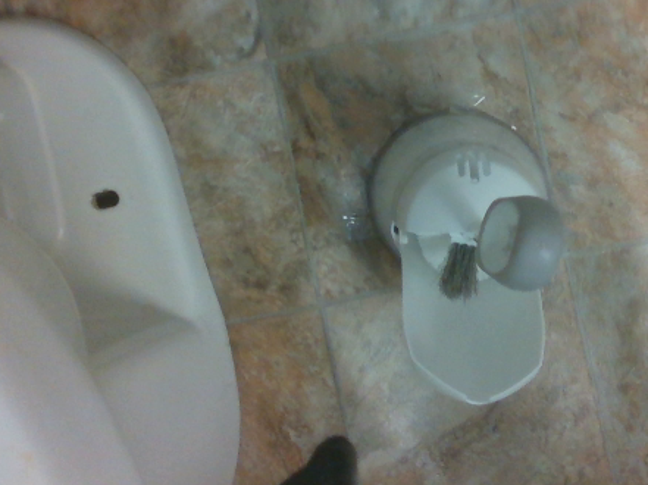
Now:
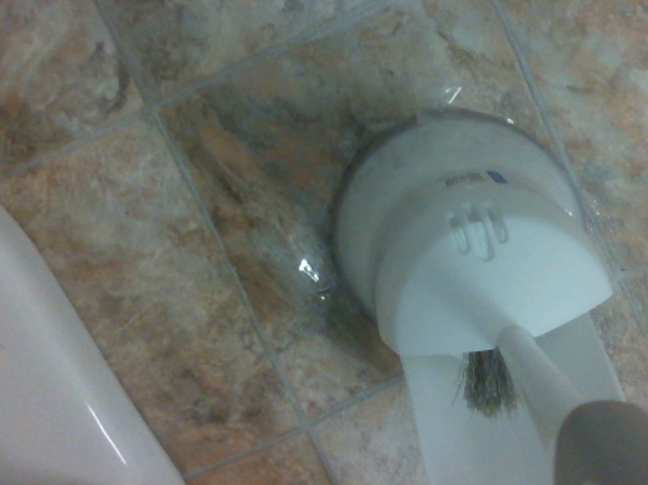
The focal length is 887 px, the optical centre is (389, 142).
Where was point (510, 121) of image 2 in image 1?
[514, 127]
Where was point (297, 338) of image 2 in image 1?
[329, 243]
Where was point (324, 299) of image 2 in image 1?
[354, 220]
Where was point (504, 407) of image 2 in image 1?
[463, 296]
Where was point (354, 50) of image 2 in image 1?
[418, 54]
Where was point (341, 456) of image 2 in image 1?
[341, 336]
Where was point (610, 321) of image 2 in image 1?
[551, 284]
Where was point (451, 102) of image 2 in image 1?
[476, 105]
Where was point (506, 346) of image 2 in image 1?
[473, 229]
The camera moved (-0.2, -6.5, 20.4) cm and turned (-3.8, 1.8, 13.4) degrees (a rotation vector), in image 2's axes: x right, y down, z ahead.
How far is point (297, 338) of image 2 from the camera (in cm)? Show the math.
Match in image 1: (329, 243)
Lens distortion: small
With the camera's turn undone = (329, 243) rotated by (3.8, -1.8, -13.4) degrees = (320, 199)
Shift in y = 199 - 338 = -139 px
Pixels from centre = 199 - 142 = 57 px
Depth = (focal length × move down - pixels from centre × move ahead) / shift = (887 × (-6.5) - 57 × 20.4) / (-139) = (-5765.5 - 1162.8) / (-139) = -6928.3 / (-139) = 49.8 cm
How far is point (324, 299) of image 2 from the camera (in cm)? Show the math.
Match in image 1: (354, 220)
Lens distortion: small
With the camera's turn undone = (354, 220) rotated by (3.8, -1.8, -13.4) degrees = (339, 171)
Shift in y = 171 - 299 = -128 px
Pixels from centre = 171 - 142 = 29 px
Depth = (focal length × move down - pixels from centre × move ahead) / shift = (887 × (-6.5) - 29 × 20.4) / (-128) = (-5765.5 - 591.6) / (-128) = -6357.1 / (-128) = 49.7 cm
